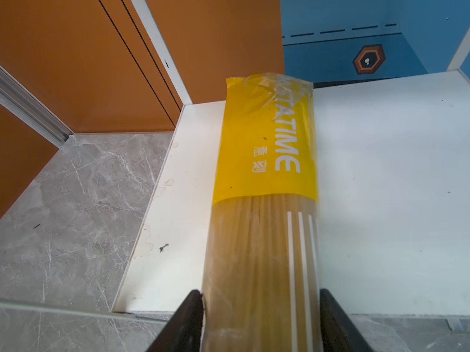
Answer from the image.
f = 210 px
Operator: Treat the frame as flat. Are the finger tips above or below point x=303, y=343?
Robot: above
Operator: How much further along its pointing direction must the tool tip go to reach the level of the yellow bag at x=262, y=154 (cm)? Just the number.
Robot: 7.0
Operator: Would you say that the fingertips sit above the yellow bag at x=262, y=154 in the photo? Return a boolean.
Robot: false
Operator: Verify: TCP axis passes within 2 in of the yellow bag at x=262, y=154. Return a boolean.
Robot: true
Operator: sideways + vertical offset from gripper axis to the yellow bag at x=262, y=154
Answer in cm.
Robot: right 0.2 and up 3.9
